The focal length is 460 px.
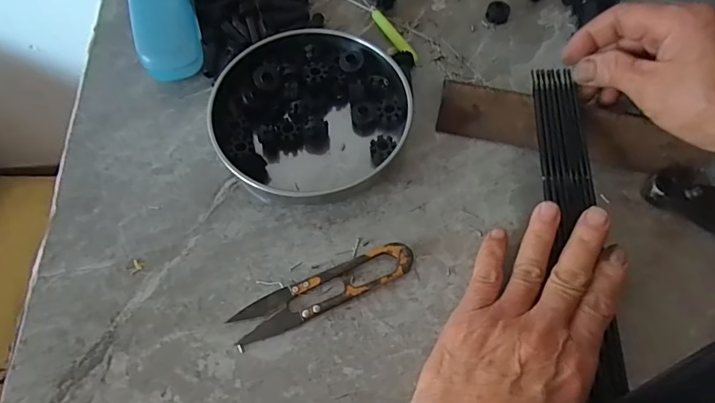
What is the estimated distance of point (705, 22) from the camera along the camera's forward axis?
0.256 m

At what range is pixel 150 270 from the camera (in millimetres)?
298

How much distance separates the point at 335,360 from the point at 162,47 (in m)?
0.266

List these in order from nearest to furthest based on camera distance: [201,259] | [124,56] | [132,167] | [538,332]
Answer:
[538,332], [201,259], [132,167], [124,56]

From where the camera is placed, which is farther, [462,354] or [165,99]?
[165,99]

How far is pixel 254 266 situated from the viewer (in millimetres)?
298

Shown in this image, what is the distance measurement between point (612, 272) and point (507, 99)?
5.31 inches

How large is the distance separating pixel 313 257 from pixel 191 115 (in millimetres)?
152

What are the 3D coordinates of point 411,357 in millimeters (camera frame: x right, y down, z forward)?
(32, 92, 272)

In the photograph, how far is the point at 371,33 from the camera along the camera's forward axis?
0.390 meters

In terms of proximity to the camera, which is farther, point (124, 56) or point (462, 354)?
point (124, 56)

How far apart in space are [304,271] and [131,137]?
171 mm

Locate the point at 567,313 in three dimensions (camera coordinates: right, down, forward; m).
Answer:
(0.114, 0.061, 0.249)

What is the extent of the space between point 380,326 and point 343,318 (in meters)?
0.023

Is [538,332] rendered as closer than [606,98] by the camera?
Yes

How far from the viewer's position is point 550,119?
0.313 meters

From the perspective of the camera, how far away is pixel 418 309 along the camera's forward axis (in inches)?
11.21

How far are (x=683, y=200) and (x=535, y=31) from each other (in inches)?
7.11

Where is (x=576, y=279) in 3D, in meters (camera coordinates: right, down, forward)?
(0.123, 0.044, 0.259)

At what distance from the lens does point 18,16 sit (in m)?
0.766

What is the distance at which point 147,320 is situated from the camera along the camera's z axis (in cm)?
28.3

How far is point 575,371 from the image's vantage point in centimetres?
23.0

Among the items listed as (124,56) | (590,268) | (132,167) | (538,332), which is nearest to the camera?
(538,332)
